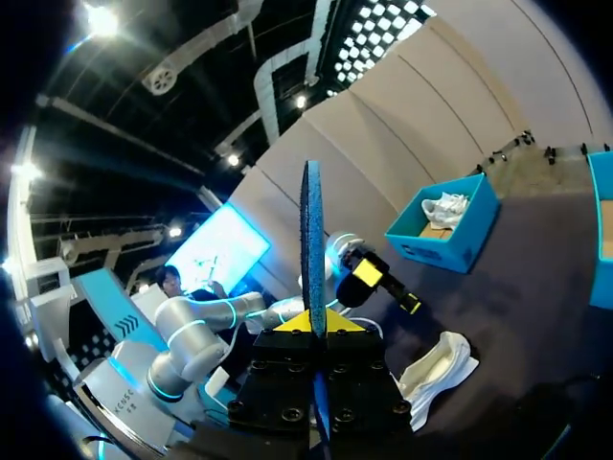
Which one is deeper in the image, the insole at (312, 248) or the spot at pixel (173, 148)?
the spot at pixel (173, 148)

Checking: how far is the spot at pixel (395, 302) from my camera right now?
0.66 m

Please compare the spot at pixel (334, 349) and the spot at pixel (358, 106) and say which is nearer to the camera.
the spot at pixel (334, 349)

Estimate depth: the spot at pixel (192, 137).
3.70 m

